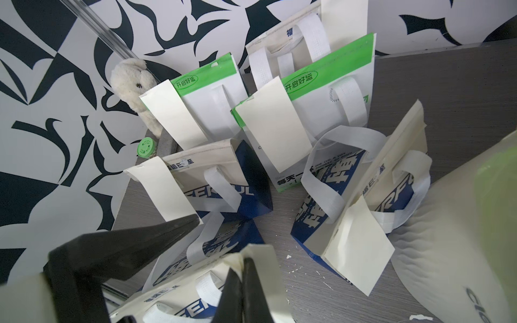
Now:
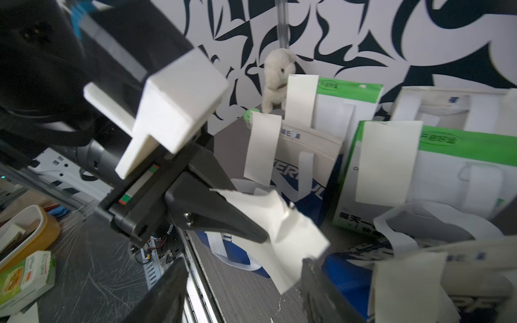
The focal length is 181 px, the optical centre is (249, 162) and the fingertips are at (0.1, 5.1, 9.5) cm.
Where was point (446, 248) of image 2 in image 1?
[360, 188]
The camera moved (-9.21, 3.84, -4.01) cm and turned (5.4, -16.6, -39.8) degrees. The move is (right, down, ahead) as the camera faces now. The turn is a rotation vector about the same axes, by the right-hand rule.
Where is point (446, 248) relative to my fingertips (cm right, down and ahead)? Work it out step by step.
In image 1: (360, 188)
Lens distortion: small
Corrected for the turn = (360, 188) rotated by (-5.4, 16.6, 39.8) degrees = (386, 318)
Parallax in y = 318 - 248 = 70 px
Pixels from centre = 318 - 162 = 156 px
Depth = (focal length * move down - pixels from centre * move ahead) / parallax = (181 * 3.84 - 156 * (-4.01)) / 70 = (695.04 - (-625.56)) / 70 = 1320.6 / 70 = 18.9 cm
Right of the camera: about 20.7 cm
Down from the camera: about 8.3 cm
Offset = (right, down, depth) - fingertips = (20.7, 8.3, 18.9) - (0.1, 5.1, 9.5) = (20.6, 3.2, 9.4) cm
Between the fingers? no
